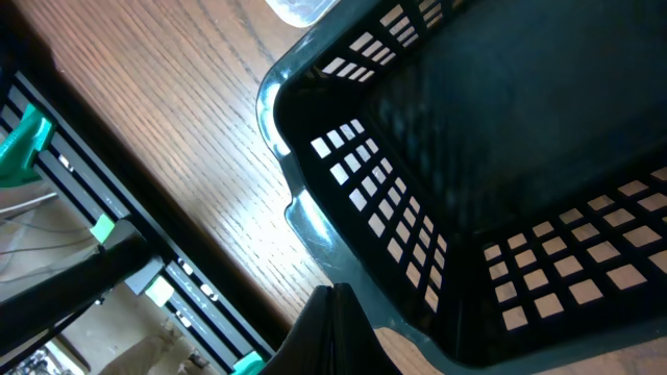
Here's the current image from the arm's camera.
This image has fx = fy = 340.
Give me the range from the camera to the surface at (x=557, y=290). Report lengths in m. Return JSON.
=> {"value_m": 0.123}
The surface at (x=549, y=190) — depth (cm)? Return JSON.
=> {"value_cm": 16.6}
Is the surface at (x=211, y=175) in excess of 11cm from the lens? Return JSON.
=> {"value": true}
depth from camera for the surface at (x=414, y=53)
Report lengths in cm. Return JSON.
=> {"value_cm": 16.8}
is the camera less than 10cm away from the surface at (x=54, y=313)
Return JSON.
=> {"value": false}
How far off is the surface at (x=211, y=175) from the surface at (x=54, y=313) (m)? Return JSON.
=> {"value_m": 0.116}
